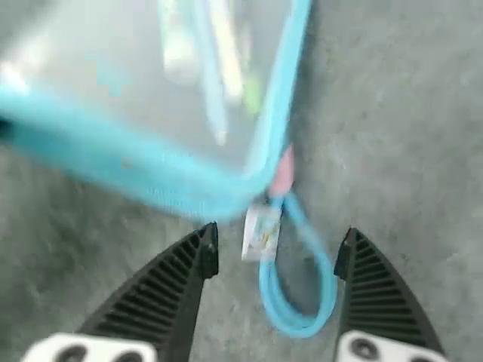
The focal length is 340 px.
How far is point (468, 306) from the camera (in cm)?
21.7
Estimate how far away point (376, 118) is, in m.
0.241
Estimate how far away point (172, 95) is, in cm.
20.5
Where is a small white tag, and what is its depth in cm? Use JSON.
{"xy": [260, 230], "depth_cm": 21.6}
